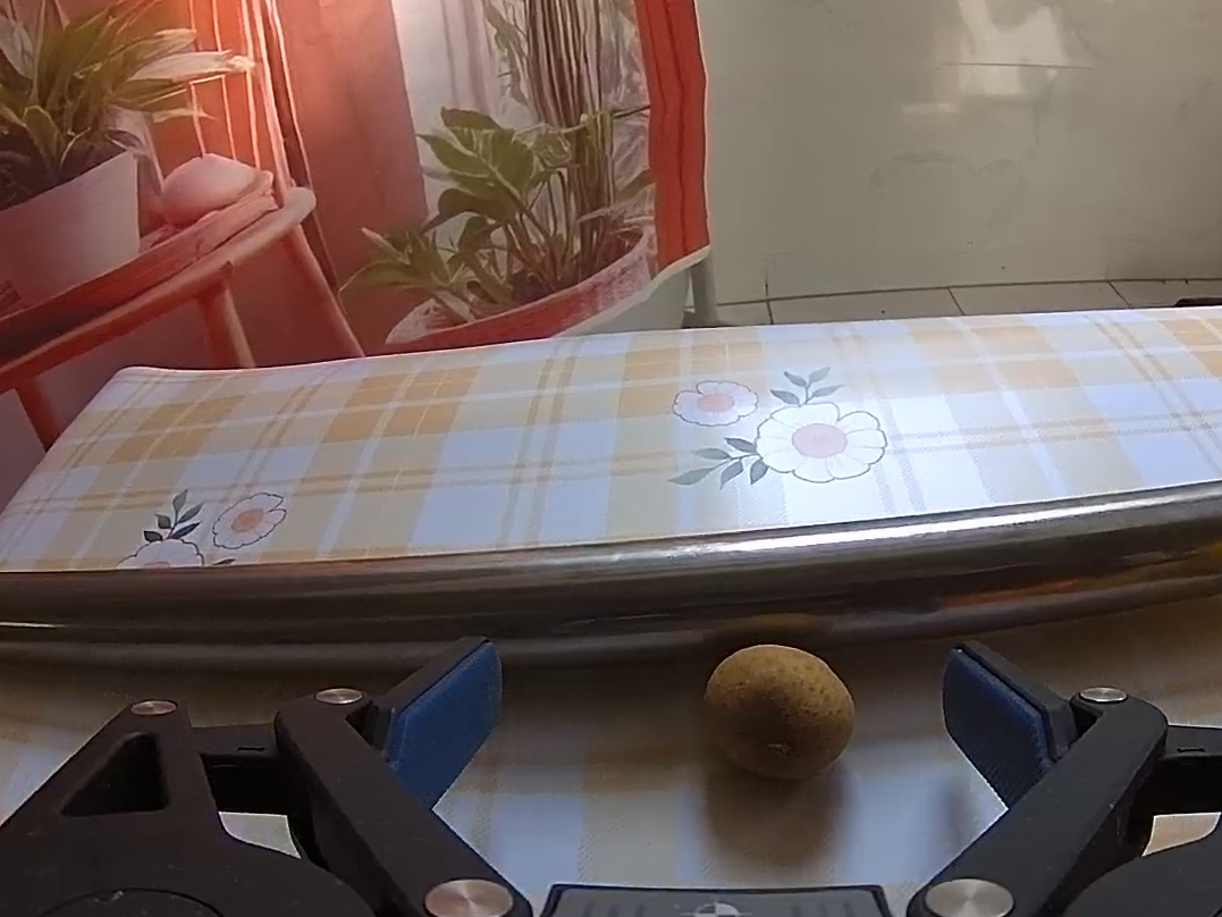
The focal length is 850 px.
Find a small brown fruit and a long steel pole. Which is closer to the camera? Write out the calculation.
Small brown fruit: at (781, 712), depth ≈ 15.2 cm
Long steel pole: at (622, 581), depth ≈ 17.6 cm
Depths: 15.2 < 17.6
Closer: small brown fruit
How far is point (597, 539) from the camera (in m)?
0.225
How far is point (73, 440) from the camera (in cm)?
29.4
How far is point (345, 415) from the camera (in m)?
0.287
